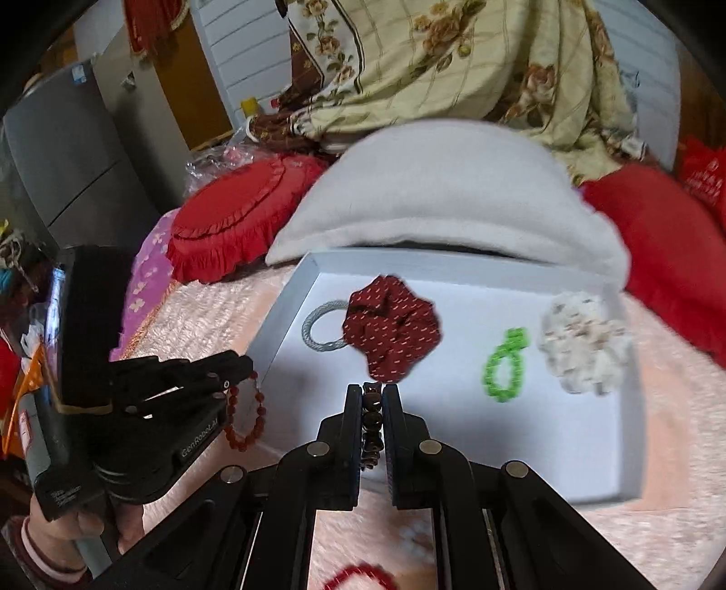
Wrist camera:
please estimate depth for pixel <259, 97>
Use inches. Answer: ~30.1 inches
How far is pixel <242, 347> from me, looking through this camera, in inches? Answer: ~11.0 inches
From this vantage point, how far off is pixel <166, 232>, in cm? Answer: ~57.0 centimetres
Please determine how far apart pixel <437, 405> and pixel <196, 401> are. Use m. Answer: ~0.167 metres
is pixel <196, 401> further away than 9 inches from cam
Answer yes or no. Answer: no
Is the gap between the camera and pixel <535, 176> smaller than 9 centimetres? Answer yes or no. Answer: no
